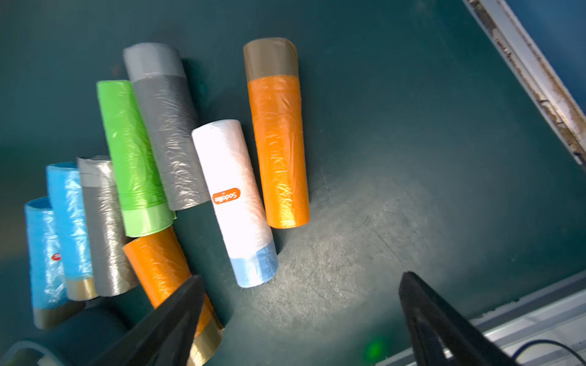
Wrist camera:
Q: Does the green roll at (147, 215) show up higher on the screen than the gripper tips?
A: Yes.
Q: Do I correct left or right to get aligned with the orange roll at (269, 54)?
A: left
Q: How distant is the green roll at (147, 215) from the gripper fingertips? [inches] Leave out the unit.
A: 7.6
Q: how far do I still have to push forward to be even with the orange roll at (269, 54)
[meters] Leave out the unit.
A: 0.120
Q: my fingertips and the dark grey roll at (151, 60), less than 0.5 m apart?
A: Yes.
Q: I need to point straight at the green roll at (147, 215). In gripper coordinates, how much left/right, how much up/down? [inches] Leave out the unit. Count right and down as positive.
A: (-6.1, 1.6)
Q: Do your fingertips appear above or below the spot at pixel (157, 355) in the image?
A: Above.
